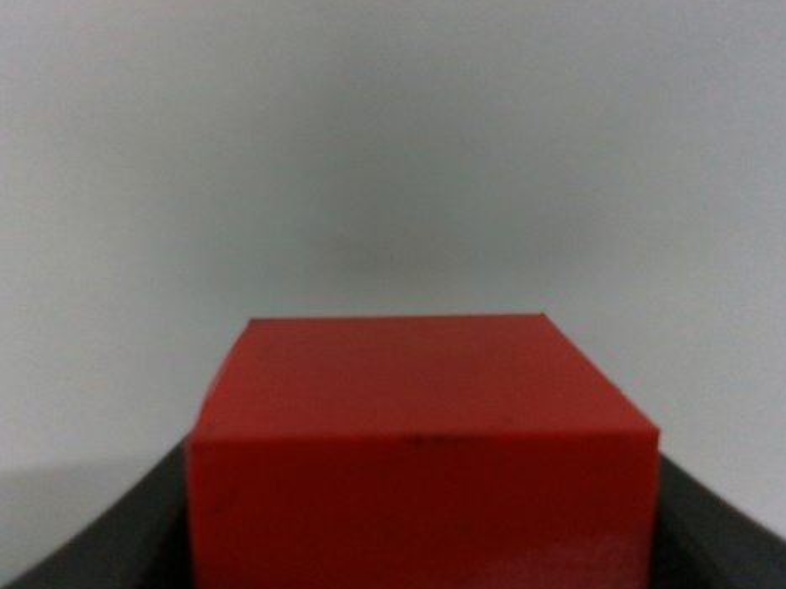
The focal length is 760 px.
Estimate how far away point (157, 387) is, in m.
0.180
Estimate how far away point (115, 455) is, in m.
0.183
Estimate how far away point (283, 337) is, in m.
0.122
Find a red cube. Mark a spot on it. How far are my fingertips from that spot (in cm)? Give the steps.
Where the fingertips would meet: at (412, 506), depth: about 11.9 cm
Red cube: at (423, 451), depth: about 7.8 cm
Forward = object depth - fingertip depth = 7.8 - 11.9 = -4.1 cm
Right of the fingertips: about -0.1 cm
Down from the fingertips: about -1.7 cm
Straight-line distance = sqrt(forward^2 + right^2 + down^2) = sqrt((-4.1)^2 + (-0.1)^2 + (-1.7)^2) = 4.4 cm
